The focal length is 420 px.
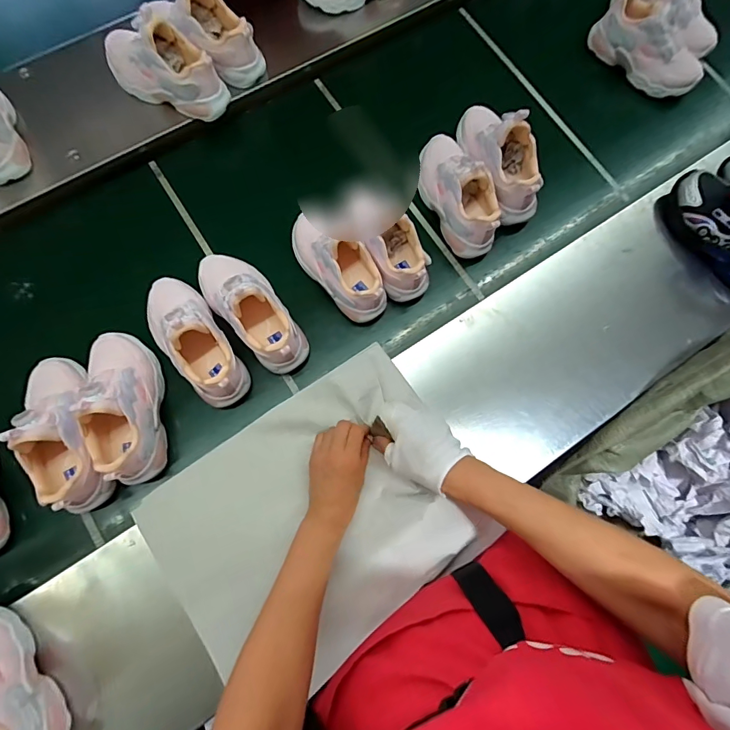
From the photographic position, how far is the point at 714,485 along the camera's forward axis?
2.208ft

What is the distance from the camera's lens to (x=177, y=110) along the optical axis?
0.656 m

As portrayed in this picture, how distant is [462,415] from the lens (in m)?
0.600

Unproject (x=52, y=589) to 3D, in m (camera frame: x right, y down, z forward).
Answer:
(-0.378, 0.271, 0.510)

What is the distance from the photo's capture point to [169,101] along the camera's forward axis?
2.117ft

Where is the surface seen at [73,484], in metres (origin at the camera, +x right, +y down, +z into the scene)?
(-0.338, 0.138, 0.489)

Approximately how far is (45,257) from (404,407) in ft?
1.894

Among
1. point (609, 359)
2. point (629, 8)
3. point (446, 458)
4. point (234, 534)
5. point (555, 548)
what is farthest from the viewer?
point (629, 8)

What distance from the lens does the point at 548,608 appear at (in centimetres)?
37.7

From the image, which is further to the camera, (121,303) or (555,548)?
(121,303)

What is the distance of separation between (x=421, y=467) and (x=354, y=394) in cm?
13.5

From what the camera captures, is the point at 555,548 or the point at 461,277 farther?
the point at 461,277

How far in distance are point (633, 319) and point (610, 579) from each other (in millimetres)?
402

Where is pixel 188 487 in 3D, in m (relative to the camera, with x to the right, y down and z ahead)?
(-0.219, 0.151, 0.521)

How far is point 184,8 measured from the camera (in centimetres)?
59.9

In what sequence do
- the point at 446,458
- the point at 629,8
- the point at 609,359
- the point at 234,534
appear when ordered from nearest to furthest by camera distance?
the point at 446,458
the point at 234,534
the point at 609,359
the point at 629,8

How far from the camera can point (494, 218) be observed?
590 mm

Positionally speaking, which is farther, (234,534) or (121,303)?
(121,303)

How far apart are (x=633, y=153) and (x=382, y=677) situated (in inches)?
34.04

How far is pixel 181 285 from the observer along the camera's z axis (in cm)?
59.2

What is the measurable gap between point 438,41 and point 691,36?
437mm

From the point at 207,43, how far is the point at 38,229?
37.0 cm

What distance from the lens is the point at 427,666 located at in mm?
353
